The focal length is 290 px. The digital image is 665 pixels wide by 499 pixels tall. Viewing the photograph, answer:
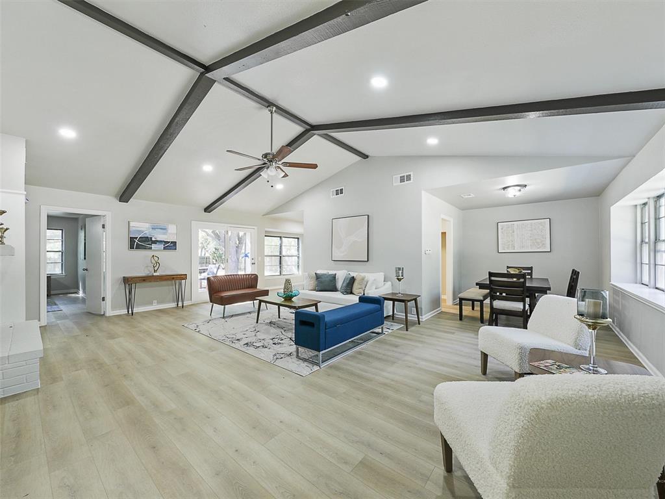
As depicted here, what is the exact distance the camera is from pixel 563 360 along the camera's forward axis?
1.91 m

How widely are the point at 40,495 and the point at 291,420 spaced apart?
143cm

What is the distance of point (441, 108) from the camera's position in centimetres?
353

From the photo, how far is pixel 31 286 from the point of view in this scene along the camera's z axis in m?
5.00

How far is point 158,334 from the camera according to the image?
14.8 ft

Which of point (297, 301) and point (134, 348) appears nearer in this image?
point (134, 348)

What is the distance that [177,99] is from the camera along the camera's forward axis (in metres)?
3.80

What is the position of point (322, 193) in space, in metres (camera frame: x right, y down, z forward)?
(-0.25, -1.40, 7.23)

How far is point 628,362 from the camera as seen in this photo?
337 centimetres

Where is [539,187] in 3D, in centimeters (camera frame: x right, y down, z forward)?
(360, -108, 503)

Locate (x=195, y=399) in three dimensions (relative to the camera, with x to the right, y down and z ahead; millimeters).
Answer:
(-1203, 1317, 2537)

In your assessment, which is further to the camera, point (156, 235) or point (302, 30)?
point (156, 235)

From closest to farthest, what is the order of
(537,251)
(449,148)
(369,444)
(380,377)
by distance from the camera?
(369,444) < (380,377) < (449,148) < (537,251)

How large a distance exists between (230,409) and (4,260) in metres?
3.77

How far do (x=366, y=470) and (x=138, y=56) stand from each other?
4.22 meters

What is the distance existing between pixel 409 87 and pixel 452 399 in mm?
3008

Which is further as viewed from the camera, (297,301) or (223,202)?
(223,202)

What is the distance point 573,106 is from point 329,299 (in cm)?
443

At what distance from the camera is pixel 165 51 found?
9.66 ft

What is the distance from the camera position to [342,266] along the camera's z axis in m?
6.75

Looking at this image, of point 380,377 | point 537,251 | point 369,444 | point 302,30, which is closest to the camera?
point 369,444

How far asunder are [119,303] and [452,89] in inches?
277

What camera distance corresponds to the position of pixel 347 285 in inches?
229
